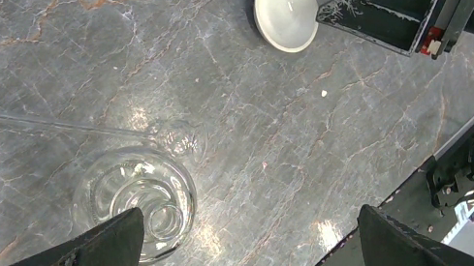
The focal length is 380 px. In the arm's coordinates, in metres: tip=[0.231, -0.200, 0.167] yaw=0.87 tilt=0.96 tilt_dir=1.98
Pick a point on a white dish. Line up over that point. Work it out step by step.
White dish: at (286, 5)
Where the gripper would land: (140, 182)
Offset right in the picture ≈ 0.124 m
Offset up in the picture ≈ 0.146 m
Picture right, in the arm's axes = (cos(yaw), sin(yaw)) = (cos(0.87), sin(0.87)) = (0.645, 0.764)
Picture up, in the arm's axes = (-sin(yaw), cos(yaw)) = (-0.764, 0.645)
Move = offset right × picture right + offset up × picture up = 0.124 × (0.645, 0.764) + 0.146 × (-0.764, 0.645) = (-0.032, 0.189) m
New position = tip + move = (0.231, -0.200) + (-0.032, 0.189) = (0.199, -0.011) m
Distance to move = √((-0.032)² + 0.189²) = 0.192 m
Already lined up (within 0.02 m)? 0.192 ≥ 0.02, so no
